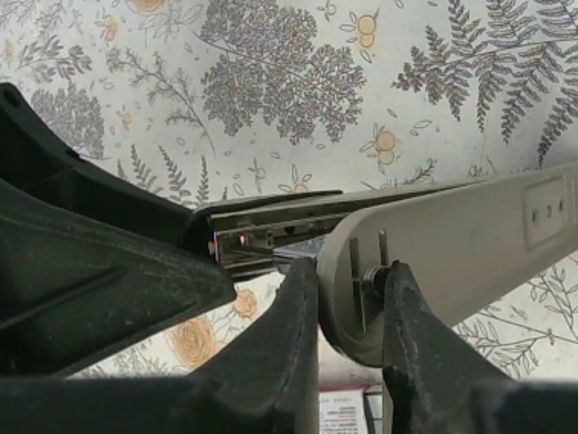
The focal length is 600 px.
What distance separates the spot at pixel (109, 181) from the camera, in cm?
Roughly 24 cm
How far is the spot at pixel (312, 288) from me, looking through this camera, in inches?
Roughly 5 in
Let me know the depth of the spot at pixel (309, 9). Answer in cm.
Roughly 32 cm
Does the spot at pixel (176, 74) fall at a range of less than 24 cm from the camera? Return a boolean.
False
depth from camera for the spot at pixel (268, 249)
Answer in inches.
Roughly 8 in
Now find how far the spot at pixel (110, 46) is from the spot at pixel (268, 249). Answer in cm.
Roughly 28 cm
